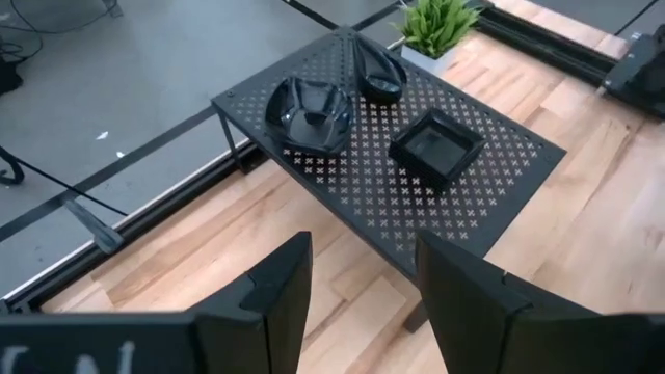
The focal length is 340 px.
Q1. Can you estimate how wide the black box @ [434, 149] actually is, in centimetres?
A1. 6.4 centimetres

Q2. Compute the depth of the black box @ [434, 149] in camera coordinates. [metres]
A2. 0.310 metres

